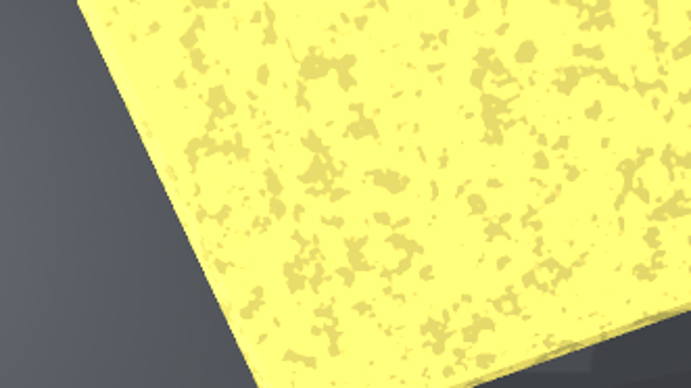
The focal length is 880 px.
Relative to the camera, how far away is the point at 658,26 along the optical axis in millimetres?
88

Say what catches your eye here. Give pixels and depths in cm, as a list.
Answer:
- sponge [426,117]: 8.9 cm

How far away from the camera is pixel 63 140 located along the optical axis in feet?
0.417

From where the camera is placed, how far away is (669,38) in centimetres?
8.8

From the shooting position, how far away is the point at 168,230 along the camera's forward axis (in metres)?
0.131
